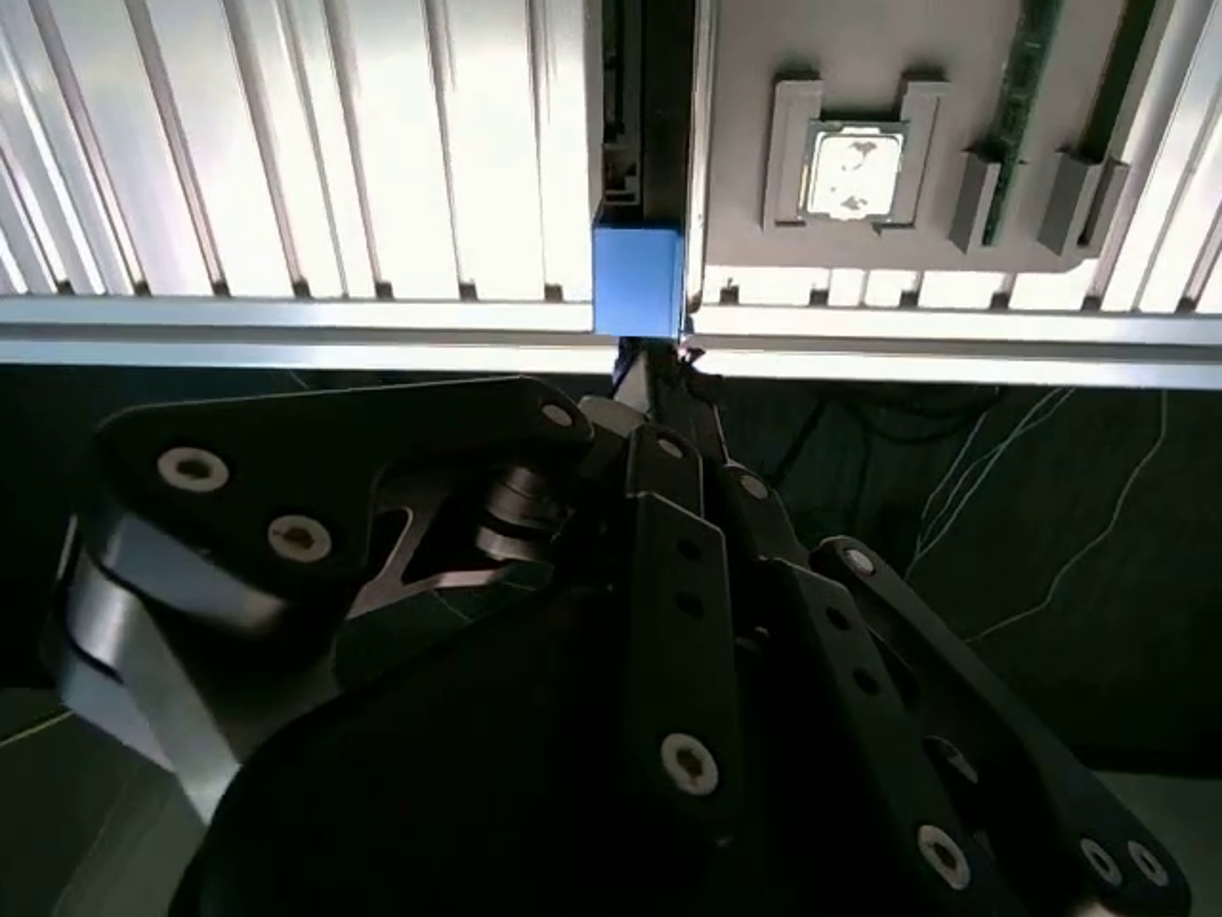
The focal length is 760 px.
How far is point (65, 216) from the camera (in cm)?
33.9
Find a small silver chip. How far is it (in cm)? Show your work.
Pixel: (854, 161)
Endpoints: (848, 218), (858, 125)
Size in pixels = sqrt((858 - 848)^2 + (218 - 125)^2) = 94 px
Real size: about 3.4 cm
Depth = focal length * real size / size in pixels = 760 * 3.4 / 94 = 27.5 cm
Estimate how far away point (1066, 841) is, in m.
0.081
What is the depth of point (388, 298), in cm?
35.3
